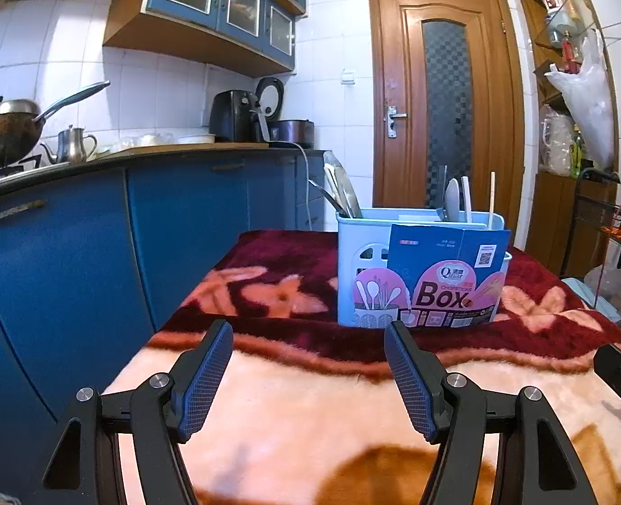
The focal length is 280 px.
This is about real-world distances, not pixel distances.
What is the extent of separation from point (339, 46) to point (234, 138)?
0.907 metres

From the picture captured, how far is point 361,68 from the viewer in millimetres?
1322

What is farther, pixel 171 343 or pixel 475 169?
pixel 475 169

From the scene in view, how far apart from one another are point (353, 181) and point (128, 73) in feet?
4.337

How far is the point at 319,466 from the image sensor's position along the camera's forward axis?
0.128 m

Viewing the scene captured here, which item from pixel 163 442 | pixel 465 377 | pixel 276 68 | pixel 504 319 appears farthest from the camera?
pixel 276 68

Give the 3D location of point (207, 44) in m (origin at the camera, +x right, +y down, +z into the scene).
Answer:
(-0.463, -0.928, 0.929)

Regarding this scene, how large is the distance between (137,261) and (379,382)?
608mm

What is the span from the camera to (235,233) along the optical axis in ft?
3.000

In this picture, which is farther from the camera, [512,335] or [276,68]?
[276,68]

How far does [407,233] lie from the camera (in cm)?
22.1

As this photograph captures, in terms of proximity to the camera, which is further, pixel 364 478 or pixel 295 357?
pixel 295 357

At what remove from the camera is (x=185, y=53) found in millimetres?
967

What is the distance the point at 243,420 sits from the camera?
0.524 ft

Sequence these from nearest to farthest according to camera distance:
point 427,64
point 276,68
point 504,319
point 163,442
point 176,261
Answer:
point 163,442 → point 504,319 → point 176,261 → point 427,64 → point 276,68

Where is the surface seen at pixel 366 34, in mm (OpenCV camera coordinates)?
(322, -1259, 1229)

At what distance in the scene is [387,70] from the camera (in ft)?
4.106

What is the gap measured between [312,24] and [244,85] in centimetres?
60.3

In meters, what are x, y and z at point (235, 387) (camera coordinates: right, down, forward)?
(-0.057, 0.103, 0.189)

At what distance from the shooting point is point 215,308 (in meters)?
0.326

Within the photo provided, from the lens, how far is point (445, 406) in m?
0.065

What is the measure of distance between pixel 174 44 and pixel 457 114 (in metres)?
1.424

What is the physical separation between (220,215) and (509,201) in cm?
143.3
